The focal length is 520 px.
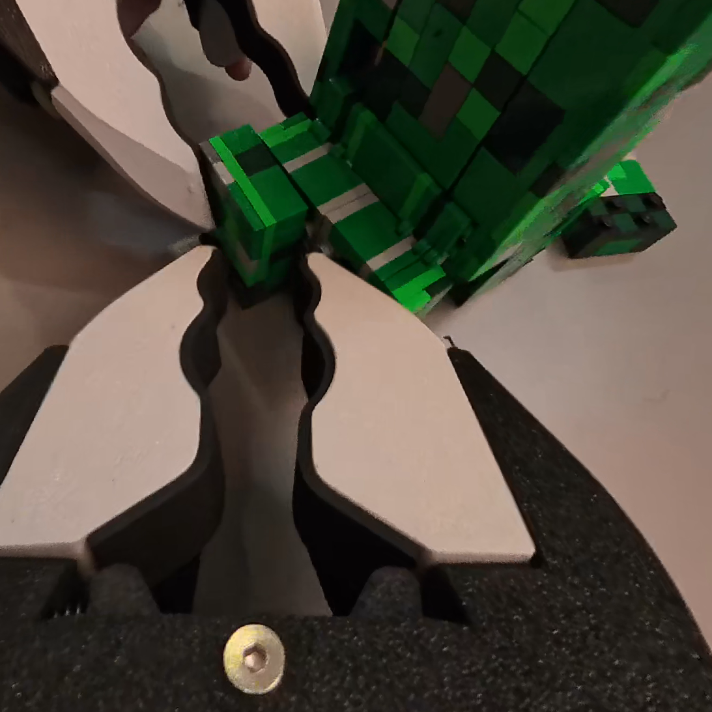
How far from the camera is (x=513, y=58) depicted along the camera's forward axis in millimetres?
93

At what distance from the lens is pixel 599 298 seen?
211 mm

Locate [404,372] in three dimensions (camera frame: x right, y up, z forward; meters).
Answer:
(0.007, -0.001, 0.093)

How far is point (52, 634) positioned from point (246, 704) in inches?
0.78

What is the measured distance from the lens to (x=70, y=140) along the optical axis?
0.569ft

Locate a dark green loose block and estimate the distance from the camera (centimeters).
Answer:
[620,223], 20.3 centimeters

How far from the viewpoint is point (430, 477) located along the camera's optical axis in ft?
0.25

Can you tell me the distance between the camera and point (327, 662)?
0.05m

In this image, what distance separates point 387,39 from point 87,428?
99 mm

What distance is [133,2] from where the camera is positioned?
0.16 m

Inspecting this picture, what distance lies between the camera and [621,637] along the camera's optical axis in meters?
0.07

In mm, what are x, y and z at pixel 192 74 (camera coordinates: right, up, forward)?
(-70, 120, 199)

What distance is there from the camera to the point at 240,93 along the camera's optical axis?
20.2 cm
